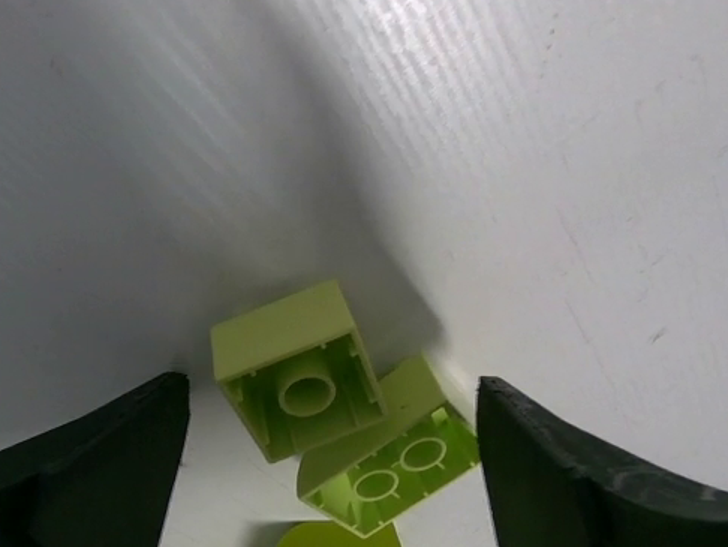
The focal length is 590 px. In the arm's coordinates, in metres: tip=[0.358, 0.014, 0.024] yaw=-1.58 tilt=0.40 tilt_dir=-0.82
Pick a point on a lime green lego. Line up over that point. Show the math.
Lime green lego: pixel (292, 367)
Going straight down, the gripper lands at: (328, 388)
Gap right in the picture ≈ -0.010 m
Gap up in the picture ≈ 0.015 m
Picture right, in the arm's axes = (cos(yaw), sin(yaw)) = (cos(-1.58), sin(-1.58)) = (-0.009, -1.000)
Picture up, in the arm's axes = (-sin(yaw), cos(yaw)) = (1.000, -0.009)
Move = gap right × picture right + gap up × picture up = -0.010 × (-0.009, -1.000) + 0.015 × (1.000, -0.009) = (0.015, 0.010) m
Target = tip + move = (0.358, 0.014) + (0.015, 0.010) = (0.373, 0.024) m
Distance to move = √(0.015² + 0.010²) = 0.018 m
Lined up to begin with (within 0.02 m)? 0.018 < 0.02, so yes
